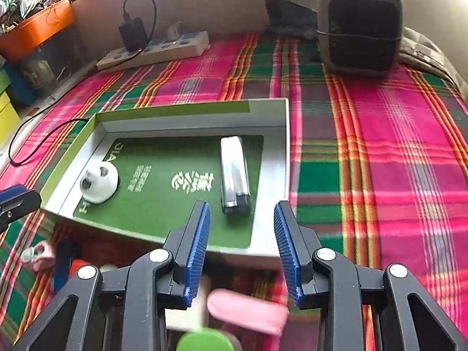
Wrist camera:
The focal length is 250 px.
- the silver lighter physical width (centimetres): 2.1
